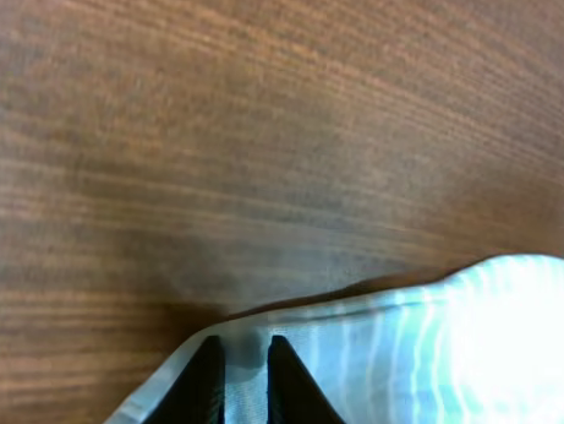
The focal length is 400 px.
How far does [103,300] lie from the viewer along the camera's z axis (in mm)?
84

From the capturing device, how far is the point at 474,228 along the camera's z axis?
15.0 centimetres

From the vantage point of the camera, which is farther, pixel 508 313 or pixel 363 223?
pixel 508 313

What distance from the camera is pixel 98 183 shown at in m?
0.082

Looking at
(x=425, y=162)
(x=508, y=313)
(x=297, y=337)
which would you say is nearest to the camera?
(x=297, y=337)

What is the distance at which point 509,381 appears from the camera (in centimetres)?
16.9

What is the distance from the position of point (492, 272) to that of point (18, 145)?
0.157 meters

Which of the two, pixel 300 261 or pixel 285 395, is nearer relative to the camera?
pixel 285 395

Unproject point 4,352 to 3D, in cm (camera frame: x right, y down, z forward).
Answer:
(-5.6, 2.8, 7.5)

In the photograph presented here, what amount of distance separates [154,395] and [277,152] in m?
0.067

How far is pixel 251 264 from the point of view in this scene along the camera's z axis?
0.103 m

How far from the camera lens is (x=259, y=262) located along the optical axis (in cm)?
10.5

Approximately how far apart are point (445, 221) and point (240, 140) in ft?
0.269

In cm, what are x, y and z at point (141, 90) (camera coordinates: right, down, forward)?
(-3.1, -2.7, 8.5)

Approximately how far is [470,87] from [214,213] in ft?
0.337

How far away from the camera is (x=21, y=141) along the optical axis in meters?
0.074

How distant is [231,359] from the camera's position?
100 mm

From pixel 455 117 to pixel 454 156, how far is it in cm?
1.3

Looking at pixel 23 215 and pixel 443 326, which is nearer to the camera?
pixel 23 215

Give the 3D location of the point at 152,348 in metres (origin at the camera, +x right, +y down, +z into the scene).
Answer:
(-0.031, 0.032, 0.091)

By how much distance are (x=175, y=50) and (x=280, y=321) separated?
0.239 ft

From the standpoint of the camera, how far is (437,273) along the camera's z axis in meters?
0.142

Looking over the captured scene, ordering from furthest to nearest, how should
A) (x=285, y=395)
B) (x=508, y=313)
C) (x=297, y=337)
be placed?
(x=508, y=313) > (x=297, y=337) > (x=285, y=395)
